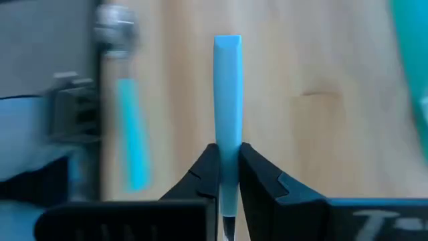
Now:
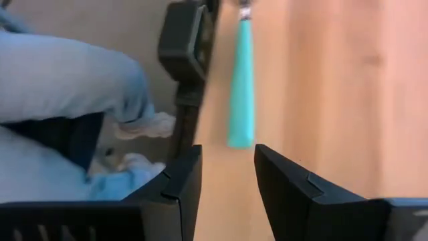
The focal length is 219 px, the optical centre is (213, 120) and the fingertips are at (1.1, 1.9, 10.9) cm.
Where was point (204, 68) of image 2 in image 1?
[97, 132]
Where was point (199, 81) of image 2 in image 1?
[92, 146]
